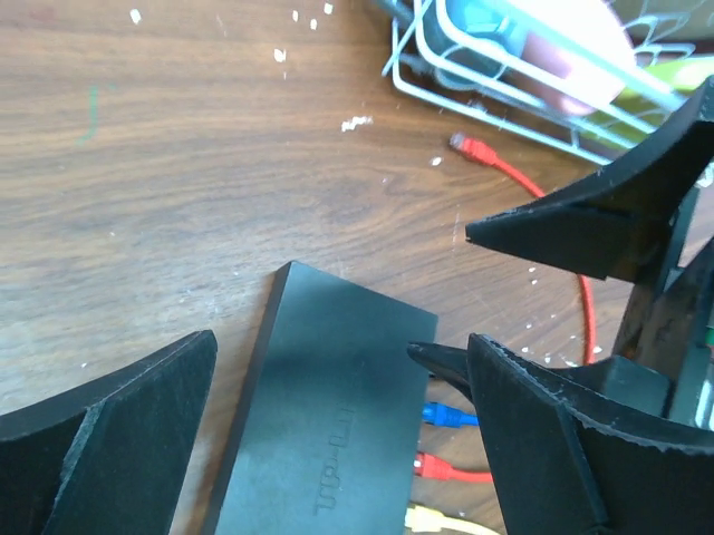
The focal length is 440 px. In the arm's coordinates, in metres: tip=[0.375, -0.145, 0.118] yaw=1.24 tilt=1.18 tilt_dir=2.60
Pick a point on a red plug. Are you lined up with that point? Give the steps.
Red plug: pixel (430, 467)
Going straight down, the gripper lands at: (274, 359)
Offset right in the image: about 0.101 m
Offset up in the image: about -0.056 m
Image right, in the arm's axes = (cos(yaw), sin(yaw)) = (cos(1.24), sin(1.24)) = (0.325, 0.946)
Image up, in the arm's axes = (-sin(yaw), cos(yaw)) = (-0.946, 0.325)
Move = offset right * image right + offset up * image up = 0.101 * (0.325, 0.946) + (-0.056) * (-0.946, 0.325) = (0.086, 0.077) m
New position = tip + move = (0.375, -0.145) + (0.086, 0.077) = (0.461, -0.068) m
Distance to move = sqrt(0.086^2 + 0.077^2) = 0.115 m
Lined up (within 0.02 m)? 0.115 >= 0.02, so no
